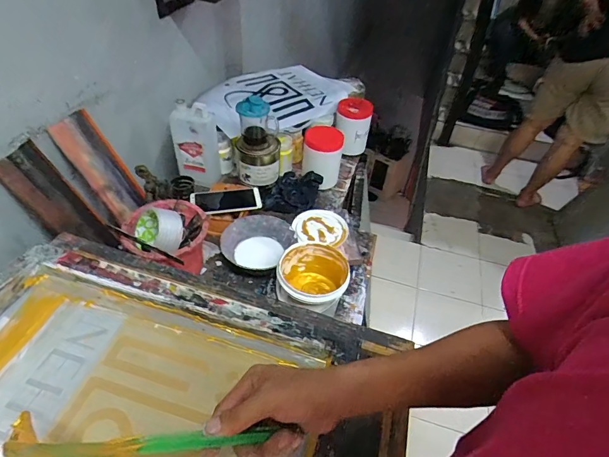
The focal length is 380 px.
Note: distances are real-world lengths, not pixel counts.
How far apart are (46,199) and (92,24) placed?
14.06 inches

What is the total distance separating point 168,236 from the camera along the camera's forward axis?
701 mm

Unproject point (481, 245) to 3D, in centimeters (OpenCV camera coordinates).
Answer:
(92.9, 8.8, 200.4)

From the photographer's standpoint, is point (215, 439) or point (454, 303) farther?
point (454, 303)

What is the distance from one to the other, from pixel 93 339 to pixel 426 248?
1.74 m

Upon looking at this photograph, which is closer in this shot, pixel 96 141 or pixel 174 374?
pixel 174 374

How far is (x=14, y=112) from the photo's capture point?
653 millimetres

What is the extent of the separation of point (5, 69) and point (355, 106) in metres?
0.80

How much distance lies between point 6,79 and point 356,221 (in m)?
0.96

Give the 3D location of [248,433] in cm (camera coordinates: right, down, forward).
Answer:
(-5.1, 18.6, 34.4)

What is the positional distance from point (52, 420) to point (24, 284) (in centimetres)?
21.3

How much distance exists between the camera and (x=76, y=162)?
2.401ft

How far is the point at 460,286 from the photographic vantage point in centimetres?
181.3

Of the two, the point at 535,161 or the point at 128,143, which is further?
the point at 535,161

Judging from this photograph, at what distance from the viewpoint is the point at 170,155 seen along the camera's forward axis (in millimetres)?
1069

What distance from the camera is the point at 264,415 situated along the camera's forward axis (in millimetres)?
339

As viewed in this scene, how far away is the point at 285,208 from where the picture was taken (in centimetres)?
94.9

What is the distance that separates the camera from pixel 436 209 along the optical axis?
7.099 ft

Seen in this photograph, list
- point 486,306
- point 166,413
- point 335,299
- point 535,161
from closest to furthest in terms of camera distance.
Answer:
point 166,413 → point 335,299 → point 486,306 → point 535,161

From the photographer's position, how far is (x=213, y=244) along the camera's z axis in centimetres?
87.7

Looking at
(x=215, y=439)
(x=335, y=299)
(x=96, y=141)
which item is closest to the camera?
(x=215, y=439)

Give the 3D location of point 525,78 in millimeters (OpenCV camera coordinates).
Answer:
(1321, -895, 2272)

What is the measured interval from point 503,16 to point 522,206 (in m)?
1.02
